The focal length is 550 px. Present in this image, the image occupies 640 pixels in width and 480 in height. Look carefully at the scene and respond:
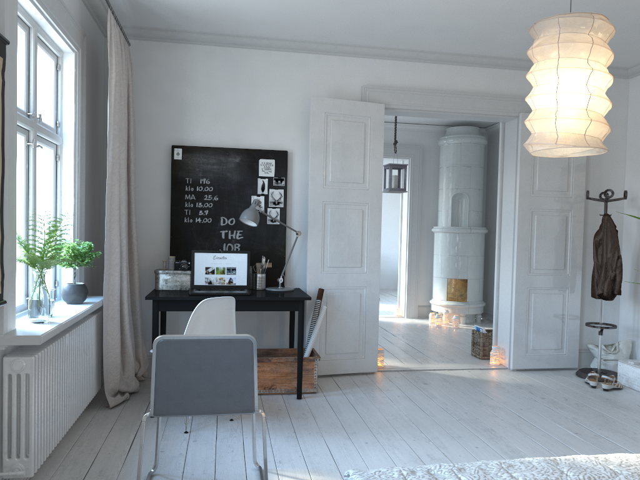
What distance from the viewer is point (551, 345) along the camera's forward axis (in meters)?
5.12

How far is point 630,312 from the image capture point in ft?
17.0

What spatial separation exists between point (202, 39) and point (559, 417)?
393 centimetres

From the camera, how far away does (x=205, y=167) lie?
4555 millimetres

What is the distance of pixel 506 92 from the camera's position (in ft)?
16.5

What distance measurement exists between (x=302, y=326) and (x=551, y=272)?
2.51 metres

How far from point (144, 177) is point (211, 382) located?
8.71 ft

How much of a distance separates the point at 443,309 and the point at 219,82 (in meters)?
4.59

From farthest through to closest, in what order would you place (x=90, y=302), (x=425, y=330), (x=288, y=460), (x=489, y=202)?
(x=489, y=202), (x=425, y=330), (x=90, y=302), (x=288, y=460)

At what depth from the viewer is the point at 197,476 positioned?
276cm

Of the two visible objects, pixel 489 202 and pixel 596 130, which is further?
pixel 489 202

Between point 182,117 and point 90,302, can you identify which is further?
point 182,117

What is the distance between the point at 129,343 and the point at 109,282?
0.48 metres

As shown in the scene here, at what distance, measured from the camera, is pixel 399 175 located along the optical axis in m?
6.31

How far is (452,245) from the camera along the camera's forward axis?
25.0ft

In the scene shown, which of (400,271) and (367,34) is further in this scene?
(400,271)

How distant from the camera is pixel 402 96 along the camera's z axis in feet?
15.9

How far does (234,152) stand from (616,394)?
364cm

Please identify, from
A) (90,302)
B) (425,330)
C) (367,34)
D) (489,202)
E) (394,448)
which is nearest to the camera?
(394,448)

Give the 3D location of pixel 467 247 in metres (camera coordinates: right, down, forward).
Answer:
(2.02, -0.03, 7.59)

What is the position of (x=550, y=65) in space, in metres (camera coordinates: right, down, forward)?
(0.92, -0.74, 2.22)

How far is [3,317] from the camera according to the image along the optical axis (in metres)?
2.42

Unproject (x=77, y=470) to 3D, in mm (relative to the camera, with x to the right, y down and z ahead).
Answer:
(-1227, 1113, 2801)
